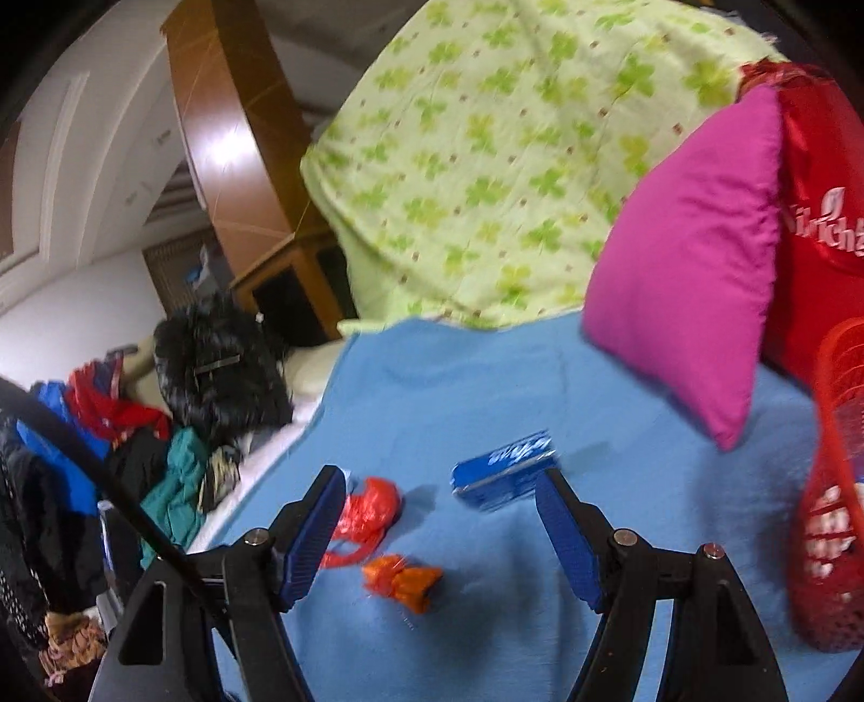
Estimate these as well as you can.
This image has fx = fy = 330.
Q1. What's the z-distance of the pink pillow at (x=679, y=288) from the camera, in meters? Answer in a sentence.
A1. From the viewpoint of this photo, the pink pillow at (x=679, y=288) is 0.250 meters away.

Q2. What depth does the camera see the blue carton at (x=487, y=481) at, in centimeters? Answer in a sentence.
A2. From the viewpoint of this photo, the blue carton at (x=487, y=481) is 26.4 centimeters away.

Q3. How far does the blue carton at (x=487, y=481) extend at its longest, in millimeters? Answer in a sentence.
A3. The maximum extent of the blue carton at (x=487, y=481) is roughly 90 millimeters.

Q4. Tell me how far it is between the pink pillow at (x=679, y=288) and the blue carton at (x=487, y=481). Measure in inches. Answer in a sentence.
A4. The distance of the pink pillow at (x=679, y=288) from the blue carton at (x=487, y=481) is about 10.2 inches.

